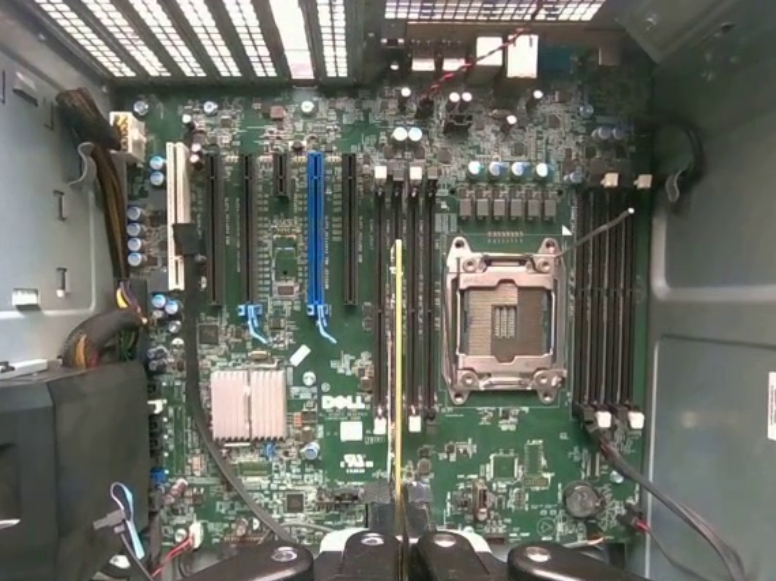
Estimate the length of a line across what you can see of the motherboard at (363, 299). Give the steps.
Physical size: about 30.5 cm
Edge pixels: (148, 302), (644, 297)
Apparent size = sqrt((644 - 148)^2 + (302 - 297)^2) = 496 px
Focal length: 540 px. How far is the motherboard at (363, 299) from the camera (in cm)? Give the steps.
Distance from the camera = focal length * physical size / apparent size = 540 * 30.5 / 496 = 33.2 cm
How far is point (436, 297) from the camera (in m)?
0.332
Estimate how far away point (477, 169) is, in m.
0.320
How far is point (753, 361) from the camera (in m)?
0.249
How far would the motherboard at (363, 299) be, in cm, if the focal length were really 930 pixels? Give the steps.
Distance from the camera = focal length * physical size / apparent size = 930 * 30.5 / 496 = 57.2 cm
